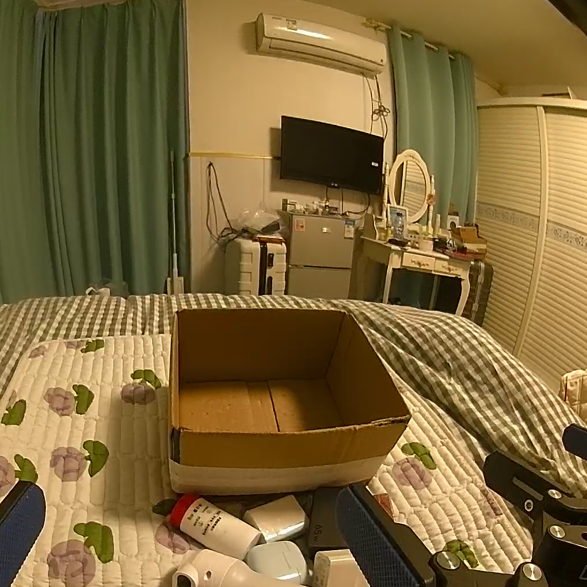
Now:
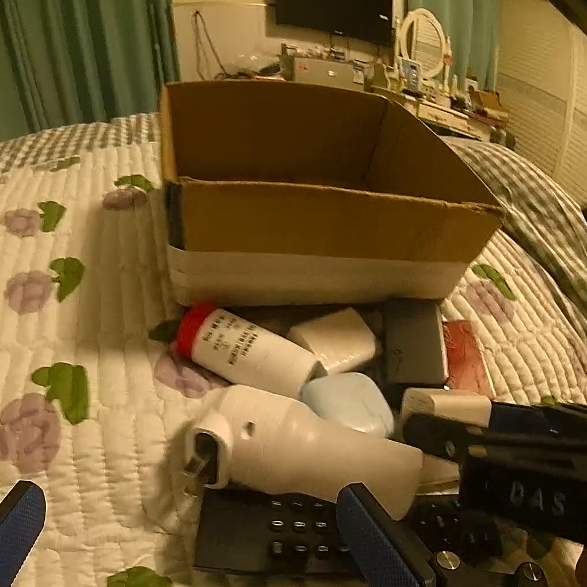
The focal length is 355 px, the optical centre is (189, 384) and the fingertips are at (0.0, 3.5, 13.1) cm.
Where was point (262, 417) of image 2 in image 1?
[216, 569]
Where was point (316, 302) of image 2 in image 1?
[267, 492]
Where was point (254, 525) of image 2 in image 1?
out of view
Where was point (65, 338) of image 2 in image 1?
[95, 504]
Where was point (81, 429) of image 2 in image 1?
[108, 566]
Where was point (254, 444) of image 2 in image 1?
[210, 583]
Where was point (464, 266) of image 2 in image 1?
[380, 456]
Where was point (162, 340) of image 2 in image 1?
[160, 513]
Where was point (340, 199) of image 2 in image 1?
[281, 437]
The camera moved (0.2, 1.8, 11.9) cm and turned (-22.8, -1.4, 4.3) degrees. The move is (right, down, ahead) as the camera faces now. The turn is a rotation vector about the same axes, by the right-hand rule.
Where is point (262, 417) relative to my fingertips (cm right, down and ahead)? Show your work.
Same point in image 1: (216, 569)
Lens distortion: too large to triangulate
Depth ≈ 13.7 cm
Right of the camera = (x − centre x) × depth ÷ focal length = (262 − 189) × 13.7 ÷ 355 = 2.8 cm
Down from the camera = (y − centre y) × depth ÷ focal length = (417 − 384) × 13.7 ÷ 355 = 1.3 cm
Offset = (right, down, depth) − fingertips = (2.8, 1.3, 13.7) − (0.0, 3.5, 13.1) = (2.8, -2.2, 0.6) cm
Between the fingers? no
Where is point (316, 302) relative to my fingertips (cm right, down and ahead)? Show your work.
Same point in image 1: (267, 492)
Lens distortion: too large to triangulate
Depth ≈ 21.3 cm
Right of the camera ≈ 8.2 cm
Down from the camera ≈ -5.3 cm
Offset = (right, down, depth) − fingertips = (8.2, -5.3, 21.3) − (0.0, 3.5, 13.1) = (8.2, -8.8, 8.2) cm
Between the fingers? no
